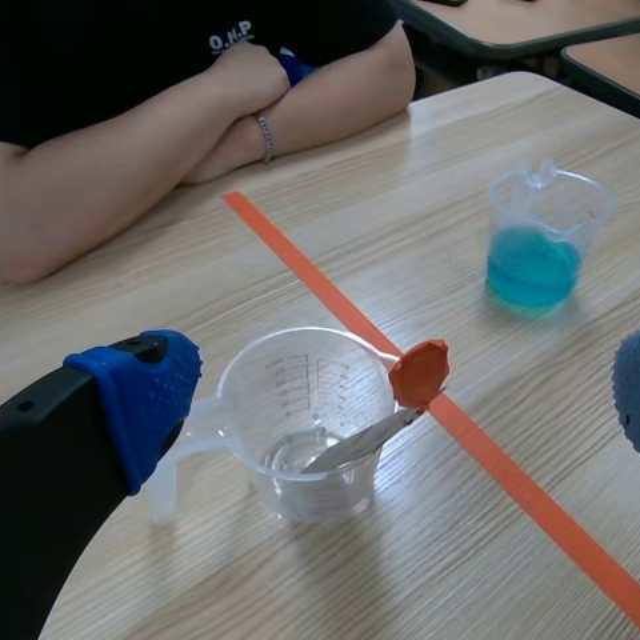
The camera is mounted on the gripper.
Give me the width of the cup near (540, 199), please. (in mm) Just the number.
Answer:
85
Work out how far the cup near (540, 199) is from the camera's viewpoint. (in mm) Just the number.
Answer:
449
